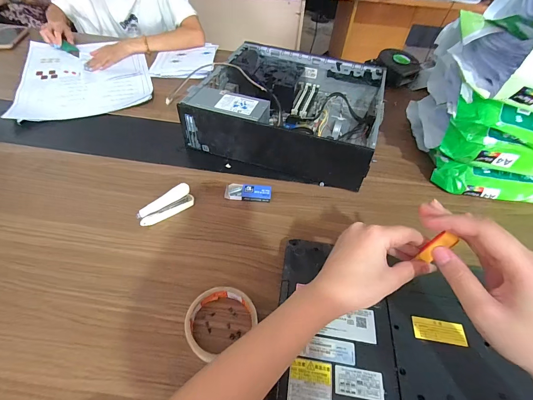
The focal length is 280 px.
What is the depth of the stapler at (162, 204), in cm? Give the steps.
Endpoints: (137, 217), (190, 191)
Real span ~ 9.6 cm
Apparent span = sqrt((190 - 137)**2 + (217 - 191)**2) = 59 px
Depth = focal length * real span / apparent span = 280 * 9.6 / 59 = 45.6 cm
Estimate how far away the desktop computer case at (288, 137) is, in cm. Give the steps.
Endpoints: (178, 102), (377, 140)
Real span ~ 45.7 cm
Apparent span = sqrt((377 - 178)**2 + (140 - 102)**2) = 203 px
Depth = focal length * real span / apparent span = 280 * 45.7 / 203 = 63.0 cm
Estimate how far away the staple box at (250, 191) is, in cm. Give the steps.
Endpoints: (225, 191), (271, 194)
Real span ~ 8.3 cm
Apparent span = sqrt((271 - 225)**2 + (194 - 191)**2) = 46 px
Depth = focal length * real span / apparent span = 280 * 8.3 / 46 = 50.5 cm
